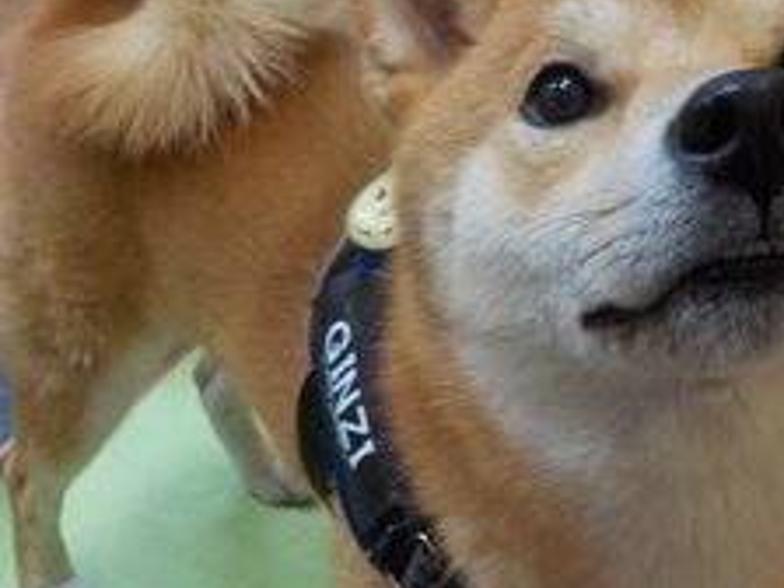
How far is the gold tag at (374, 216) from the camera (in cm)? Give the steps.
Endpoints: (381, 173), (386, 252)
Physical size ~ 2.9 cm
Size in the image = sqrt((386 - 381)**2 + (252 - 173)**2) = 79 px
Focal length ~ 1210 px
Depth = focal length * physical size / size in the image = 1210 * 2.9 / 79 = 44.4 cm
